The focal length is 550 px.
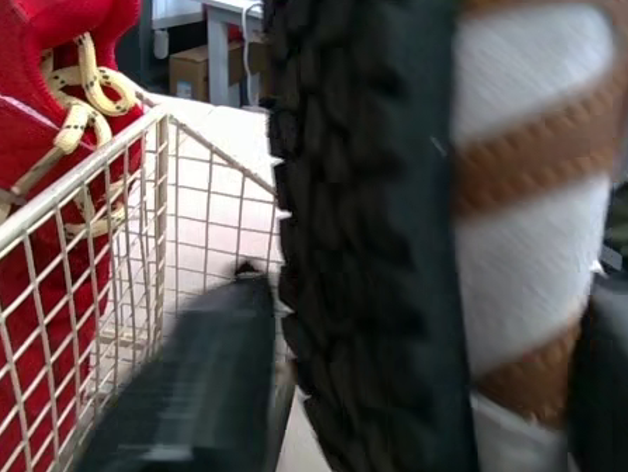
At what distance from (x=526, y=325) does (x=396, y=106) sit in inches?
1.18

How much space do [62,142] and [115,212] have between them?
0.131 ft

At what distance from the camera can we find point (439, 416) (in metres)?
0.069

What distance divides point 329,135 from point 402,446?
0.043m

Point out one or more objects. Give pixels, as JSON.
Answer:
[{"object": "black sole", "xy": [357, 236]}]

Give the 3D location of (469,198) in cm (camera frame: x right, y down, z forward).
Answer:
(1.8, -0.4, 6.3)

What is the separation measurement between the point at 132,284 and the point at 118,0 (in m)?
0.117

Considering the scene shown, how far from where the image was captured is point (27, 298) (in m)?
0.156

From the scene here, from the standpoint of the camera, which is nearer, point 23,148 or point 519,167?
point 519,167

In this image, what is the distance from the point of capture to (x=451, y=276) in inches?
2.56

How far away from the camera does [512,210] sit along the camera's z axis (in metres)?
0.062

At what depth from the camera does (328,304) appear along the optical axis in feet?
0.280

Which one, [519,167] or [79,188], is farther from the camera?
[79,188]

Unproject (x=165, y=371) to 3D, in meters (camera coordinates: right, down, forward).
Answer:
(-0.018, 0.017, 0.068)

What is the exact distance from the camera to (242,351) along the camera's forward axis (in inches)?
2.99

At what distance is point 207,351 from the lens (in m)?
0.072

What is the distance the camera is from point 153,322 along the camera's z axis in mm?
249
